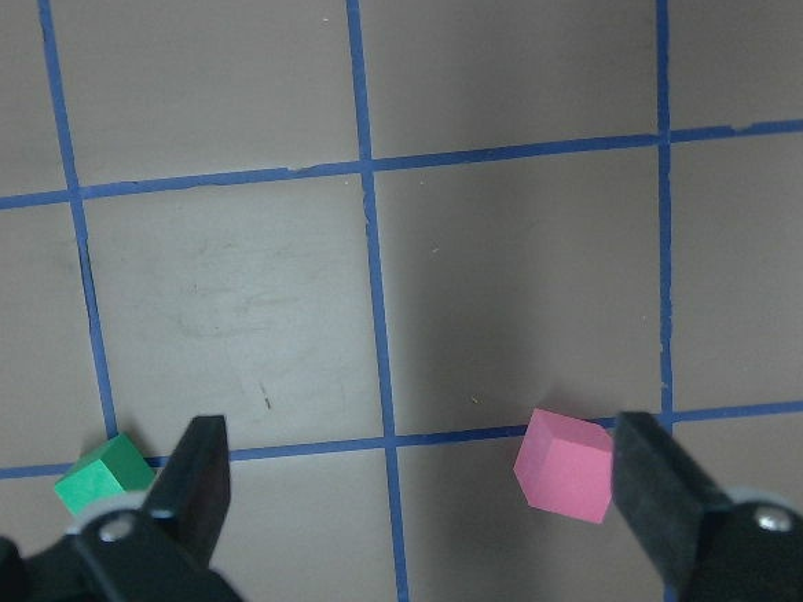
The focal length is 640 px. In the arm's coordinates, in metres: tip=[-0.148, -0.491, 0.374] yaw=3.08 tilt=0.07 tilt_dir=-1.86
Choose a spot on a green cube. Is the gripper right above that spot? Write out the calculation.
Green cube: at (113, 467)
Where the gripper would land: (392, 252)
Offset right in the picture ≈ -0.228 m
Offset up in the picture ≈ -0.168 m
Picture right, in the arm's axes = (cos(yaw), sin(yaw)) = (cos(3.08), sin(3.08)) = (-0.998, 0.062)
Picture up, in the arm's axes = (-sin(yaw), cos(yaw)) = (-0.062, -0.998)
Move = offset right × picture right + offset up × picture up = -0.228 × (-0.998, 0.062) + (-0.168) × (-0.062, -0.998) = (0.238, 0.154) m
Goal = tip + move = (-0.148, -0.491) + (0.238, 0.154) = (0.090, -0.337) m
Length of the move = √(0.238² + 0.154²) = 0.283 m
Lined up (within 0.02 m)? 0.283 ≥ 0.02, so no
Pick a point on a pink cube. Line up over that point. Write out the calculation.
Pink cube: at (565, 456)
Where the gripper would land: (392, 252)
Offset right in the picture ≈ 0.129 m
Offset up in the picture ≈ -0.153 m
Picture right, in the arm's axes = (cos(yaw), sin(yaw)) = (cos(3.08), sin(3.08)) = (-0.998, 0.062)
Picture up, in the arm's axes = (-sin(yaw), cos(yaw)) = (-0.062, -0.998)
Move = offset right × picture right + offset up × picture up = 0.129 × (-0.998, 0.062) + (-0.153) × (-0.062, -0.998) = (-0.119, 0.161) m
Goal = tip + move = (-0.148, -0.491) + (-0.119, 0.161) = (-0.267, -0.330) m
Length of the move = √((-0.119)² + 0.161²) = 0.200 m
Lined up to begin with (within 0.02 m)? 0.200 ≥ 0.02, so no
